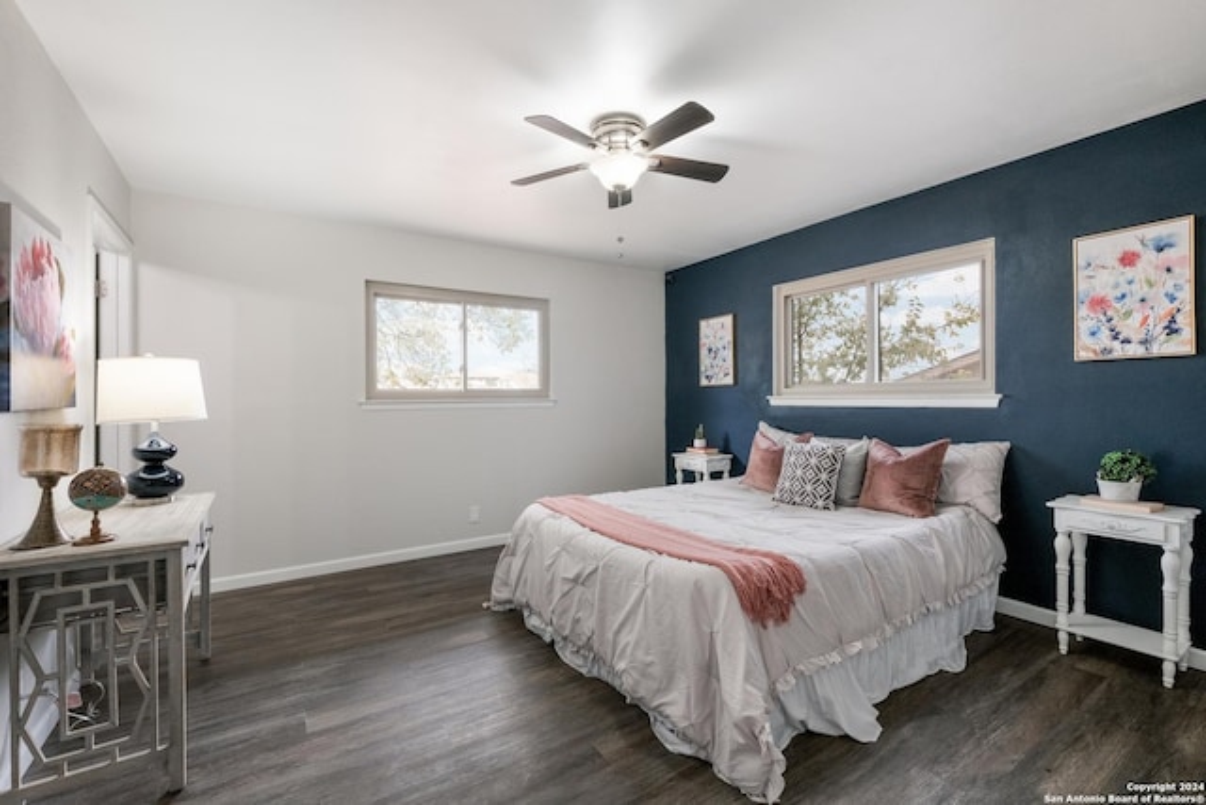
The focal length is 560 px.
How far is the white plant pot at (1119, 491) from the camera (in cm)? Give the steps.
Edge pixels: (1097, 489), (1141, 492)
Actual size ≈ 19.7 cm
Size in pixels = √((1141 - 1097)² + (492 - 489)²) = 44 px
Distance from the camera = focal length × actual size / size in pixels = 560 × 19.7 / 44 = 250.7 cm
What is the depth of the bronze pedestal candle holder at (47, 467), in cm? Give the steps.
Edge pixels: (51, 422), (44, 548)
Actual size ≈ 37.7 cm
Size in pixels = √((51 - 44)² + (548 - 422)²) = 126 px
Distance from the camera = focal length × actual size / size in pixels = 560 × 37.7 / 126 = 167.6 cm
